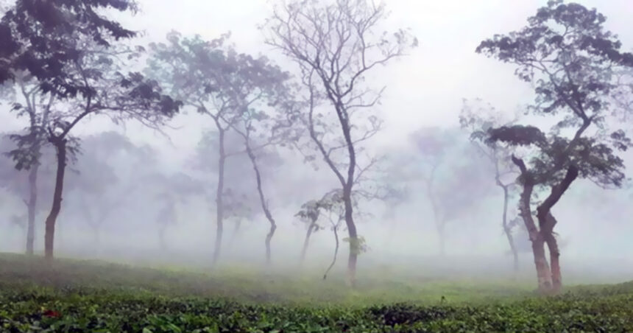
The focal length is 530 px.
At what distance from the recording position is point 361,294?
1254 inches

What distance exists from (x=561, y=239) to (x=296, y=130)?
45.2 metres

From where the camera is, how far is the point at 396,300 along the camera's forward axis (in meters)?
27.0

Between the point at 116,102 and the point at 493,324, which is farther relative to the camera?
the point at 116,102

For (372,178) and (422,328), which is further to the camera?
(372,178)

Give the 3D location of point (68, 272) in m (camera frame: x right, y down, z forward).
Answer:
(-11.78, 5.06, 25.19)

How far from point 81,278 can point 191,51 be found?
2629 cm

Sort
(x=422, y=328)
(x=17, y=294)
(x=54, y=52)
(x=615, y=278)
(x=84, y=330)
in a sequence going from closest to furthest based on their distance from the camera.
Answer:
(x=84, y=330) → (x=422, y=328) → (x=17, y=294) → (x=54, y=52) → (x=615, y=278)

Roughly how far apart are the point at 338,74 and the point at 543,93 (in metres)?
13.5

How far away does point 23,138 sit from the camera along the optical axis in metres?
27.9

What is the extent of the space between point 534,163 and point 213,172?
54.7 meters

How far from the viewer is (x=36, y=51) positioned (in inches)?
830

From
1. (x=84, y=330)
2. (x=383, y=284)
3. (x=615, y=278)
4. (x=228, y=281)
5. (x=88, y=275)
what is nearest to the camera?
(x=84, y=330)

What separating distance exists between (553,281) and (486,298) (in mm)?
3364

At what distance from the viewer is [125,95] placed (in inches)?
1124

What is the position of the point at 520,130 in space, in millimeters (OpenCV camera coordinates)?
(10812, -1936, 28125)

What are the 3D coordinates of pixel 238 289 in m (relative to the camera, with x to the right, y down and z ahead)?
(-4.09, 6.39, 27.61)

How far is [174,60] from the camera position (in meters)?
46.5

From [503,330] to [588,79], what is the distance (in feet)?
77.7

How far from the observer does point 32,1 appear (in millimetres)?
19266

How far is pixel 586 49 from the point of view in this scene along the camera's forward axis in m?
28.5

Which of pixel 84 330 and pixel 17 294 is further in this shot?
pixel 17 294

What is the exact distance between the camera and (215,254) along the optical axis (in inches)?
1907
